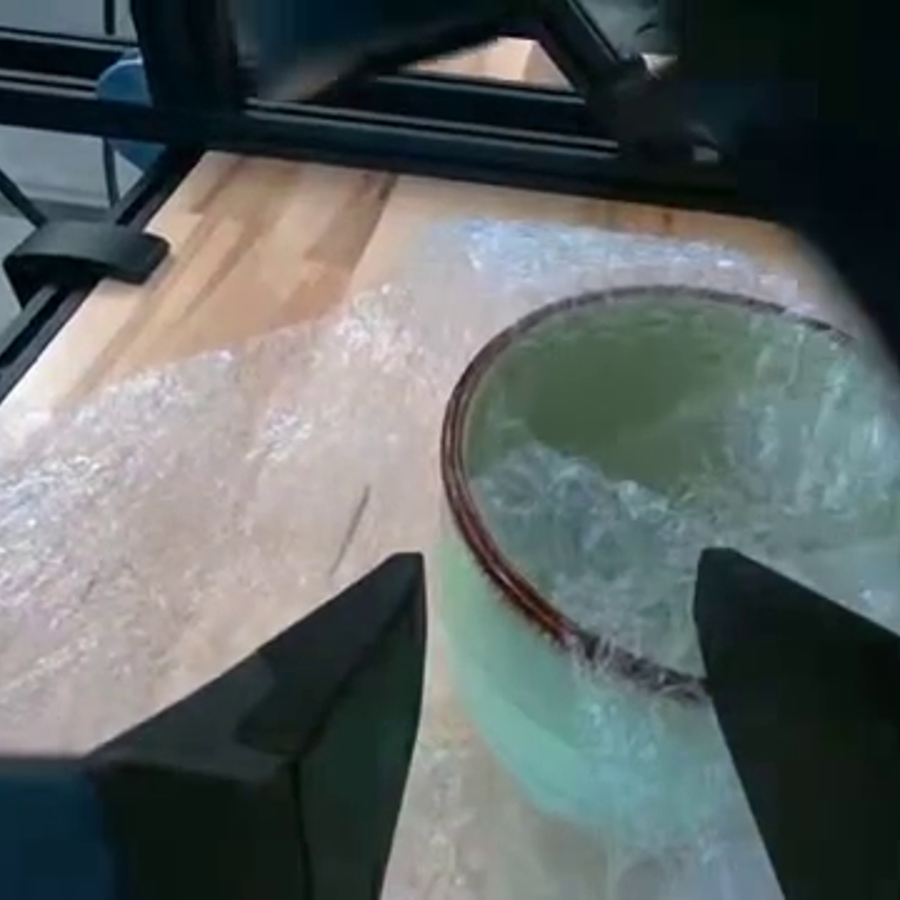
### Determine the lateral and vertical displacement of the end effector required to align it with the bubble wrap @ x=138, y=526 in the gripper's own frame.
11.3 cm left, then 4.4 cm down

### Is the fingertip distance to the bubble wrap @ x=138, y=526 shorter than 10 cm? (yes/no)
No

